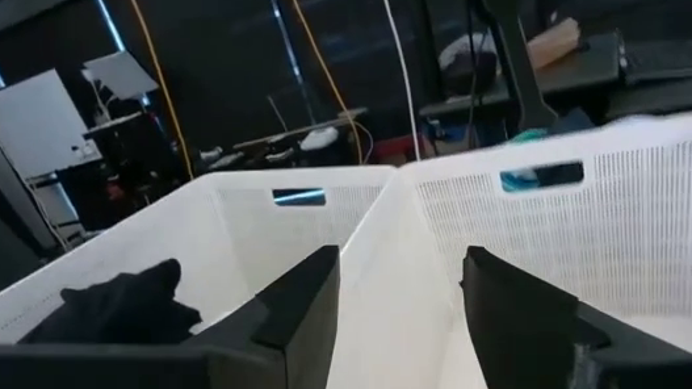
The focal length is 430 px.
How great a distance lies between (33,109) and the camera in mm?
3438

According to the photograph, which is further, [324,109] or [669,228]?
[324,109]

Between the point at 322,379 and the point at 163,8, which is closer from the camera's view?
the point at 322,379

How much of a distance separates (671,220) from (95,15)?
4099mm

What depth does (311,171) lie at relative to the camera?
0.564 meters

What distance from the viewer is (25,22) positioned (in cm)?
357.5

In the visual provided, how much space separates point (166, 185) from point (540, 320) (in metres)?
2.589

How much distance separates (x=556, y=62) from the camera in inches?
46.32

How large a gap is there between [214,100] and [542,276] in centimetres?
335.1

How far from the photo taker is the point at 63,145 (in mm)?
3497

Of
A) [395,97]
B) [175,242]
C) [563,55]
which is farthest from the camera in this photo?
[395,97]

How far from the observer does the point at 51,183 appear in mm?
3735

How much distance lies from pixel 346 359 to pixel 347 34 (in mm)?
3101

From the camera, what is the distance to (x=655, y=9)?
2567 millimetres

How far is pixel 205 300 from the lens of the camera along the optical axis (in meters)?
0.593

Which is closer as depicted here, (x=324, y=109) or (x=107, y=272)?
(x=107, y=272)

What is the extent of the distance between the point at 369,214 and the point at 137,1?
3.718 m

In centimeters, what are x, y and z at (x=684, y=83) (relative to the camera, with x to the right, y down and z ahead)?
(76.3, -25.0, 93.6)

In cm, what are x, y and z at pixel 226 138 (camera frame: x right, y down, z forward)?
(-98.8, -46.2, 352.8)

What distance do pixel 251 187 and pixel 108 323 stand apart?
1.068 feet

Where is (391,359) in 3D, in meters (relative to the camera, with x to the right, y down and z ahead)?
(0.039, 0.141, 0.363)

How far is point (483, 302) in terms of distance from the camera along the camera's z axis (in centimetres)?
8.8

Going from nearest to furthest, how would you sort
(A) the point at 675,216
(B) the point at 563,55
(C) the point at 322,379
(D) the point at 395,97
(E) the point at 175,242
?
(C) the point at 322,379 → (A) the point at 675,216 → (E) the point at 175,242 → (B) the point at 563,55 → (D) the point at 395,97
